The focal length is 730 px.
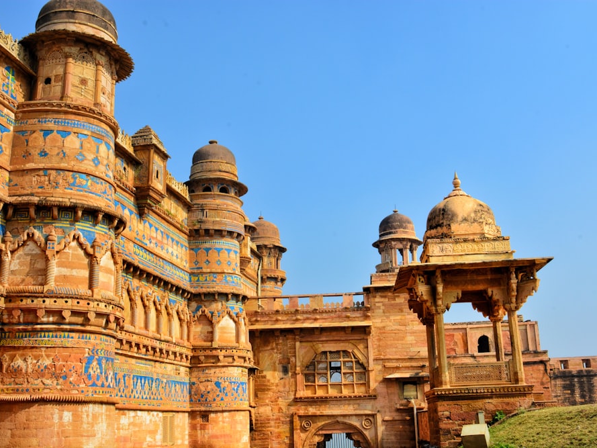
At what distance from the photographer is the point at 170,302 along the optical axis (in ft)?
74.6

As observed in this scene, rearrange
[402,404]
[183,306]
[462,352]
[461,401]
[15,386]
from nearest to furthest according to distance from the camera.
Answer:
[15,386] < [461,401] < [183,306] < [402,404] < [462,352]

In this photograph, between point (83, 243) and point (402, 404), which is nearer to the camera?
point (83, 243)

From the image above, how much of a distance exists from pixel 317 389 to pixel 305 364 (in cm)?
107

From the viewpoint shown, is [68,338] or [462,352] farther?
[462,352]

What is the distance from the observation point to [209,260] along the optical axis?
25.0m

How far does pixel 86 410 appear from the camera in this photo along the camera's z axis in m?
14.0

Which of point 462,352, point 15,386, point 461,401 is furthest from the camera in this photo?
point 462,352

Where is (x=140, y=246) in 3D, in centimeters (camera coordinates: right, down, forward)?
(-447, 62, 2071)

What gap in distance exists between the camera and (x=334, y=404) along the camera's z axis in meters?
28.9

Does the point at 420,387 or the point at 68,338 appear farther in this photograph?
the point at 420,387

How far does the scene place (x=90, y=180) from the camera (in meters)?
15.3

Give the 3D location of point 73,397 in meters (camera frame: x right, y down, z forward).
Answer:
(-4.22, 3.26, 13.79)

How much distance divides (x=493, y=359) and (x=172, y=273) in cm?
1449

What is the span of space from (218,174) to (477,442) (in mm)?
15412

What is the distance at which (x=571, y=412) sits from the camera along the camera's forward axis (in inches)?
536

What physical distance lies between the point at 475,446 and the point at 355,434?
54.6 feet

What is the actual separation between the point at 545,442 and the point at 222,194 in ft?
51.1

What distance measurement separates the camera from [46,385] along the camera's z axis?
44.8ft

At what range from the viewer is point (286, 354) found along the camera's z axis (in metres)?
29.5

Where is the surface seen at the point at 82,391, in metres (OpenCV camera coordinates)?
(-4.10, 3.18, 13.99)

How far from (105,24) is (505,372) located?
12077 millimetres

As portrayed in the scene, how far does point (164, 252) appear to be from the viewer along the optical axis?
2263 centimetres
